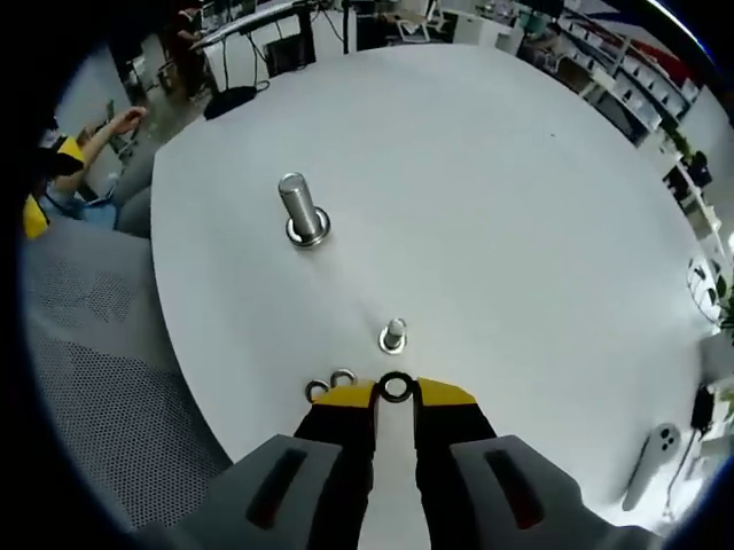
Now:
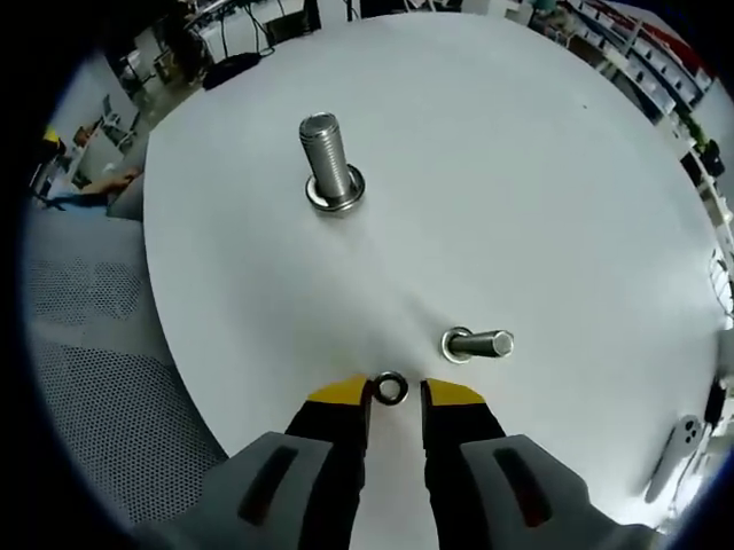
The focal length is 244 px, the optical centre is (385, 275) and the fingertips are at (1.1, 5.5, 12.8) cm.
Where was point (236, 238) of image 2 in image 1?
[232, 262]
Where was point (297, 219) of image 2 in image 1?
[279, 251]
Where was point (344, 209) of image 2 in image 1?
[315, 244]
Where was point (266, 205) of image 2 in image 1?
[256, 237]
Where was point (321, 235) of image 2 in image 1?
[298, 265]
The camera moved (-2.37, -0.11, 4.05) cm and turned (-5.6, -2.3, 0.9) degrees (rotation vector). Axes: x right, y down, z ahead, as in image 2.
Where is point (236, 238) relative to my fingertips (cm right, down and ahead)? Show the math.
Same point in image 1: (232, 262)
Lens distortion: too large to triangulate
Depth by eye ≈ 15.0 cm
Right of the camera ≈ -10.7 cm
Down from the camera ≈ -2.6 cm
From the fingertips = (right, down, depth) − fingertips = (-10.7, -2.6, 15.0) − (1.1, 5.5, 12.8) = (-11.8, -8.1, 2.2) cm
Is that point where the fingertips would close? no
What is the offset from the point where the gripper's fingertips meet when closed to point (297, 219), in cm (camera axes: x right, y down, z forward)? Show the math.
Same point in image 1: (279, 251)
Lens distortion: small
With the camera's turn undone = (279, 251) rotated by (5.6, 2.3, -0.9) degrees = (289, 229)
Shift in y = 229 − 219 = 10 px
Pixels from centre = 229 − 275 = -46 px
Depth = (focal length × move down − pixels from centre × move ahead) / shift = (244 × (-0.11) − (-46) × 4.05) / 10 = (-26.84 − (-186.3)) / 10 = 159.46 / 10 = 15.9 cm
Right of the camera ≈ -6.2 cm
Down from the camera ≈ -3.9 cm
From the fingertips = (right, down, depth) − fingertips = (-6.2, -3.9, 15.9) − (1.1, 5.5, 12.8) = (-7.3, -9.4, 3.1) cm
Is that point where the fingertips would close? no
